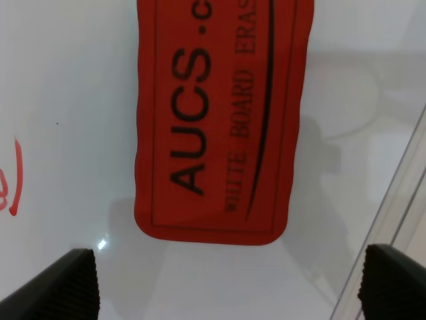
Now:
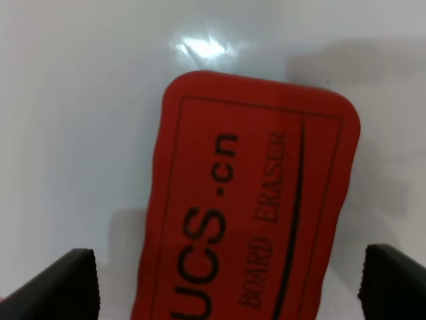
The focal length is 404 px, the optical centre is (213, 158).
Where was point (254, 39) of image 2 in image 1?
out of view
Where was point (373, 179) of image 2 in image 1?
[339, 38]
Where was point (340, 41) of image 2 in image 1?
out of view
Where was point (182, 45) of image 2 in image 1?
out of view
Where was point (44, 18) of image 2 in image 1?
out of view
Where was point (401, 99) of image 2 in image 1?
out of view
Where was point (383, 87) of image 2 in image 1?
out of view
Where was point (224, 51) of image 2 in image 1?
out of view
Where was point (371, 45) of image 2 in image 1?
out of view
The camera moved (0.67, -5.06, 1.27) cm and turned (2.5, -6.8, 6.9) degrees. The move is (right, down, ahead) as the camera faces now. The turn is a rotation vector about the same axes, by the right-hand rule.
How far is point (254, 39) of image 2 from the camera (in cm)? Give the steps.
Same point in image 1: out of view, so can't triangulate
Depth by eye ≈ 12.8 cm
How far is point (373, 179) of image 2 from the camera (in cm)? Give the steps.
Same point in image 1: (339, 38)
Lens distortion: small
Without the rotation = (339, 38) rotated by (-2.5, 6.8, -6.9) degrees = (377, 35)
Disparity in y = 35 - 179 = -144 px
Pixels from centre = 35 - 158 = -123 px
Depth = (focal length · move down - pixels from centre · move ahead) / disparity = (404 · (-5.06) - (-123) · 1.27) / (-144) = (-2044.24 - (-156.21)) / (-144) = -1888.03 / (-144) = 13.1 cm
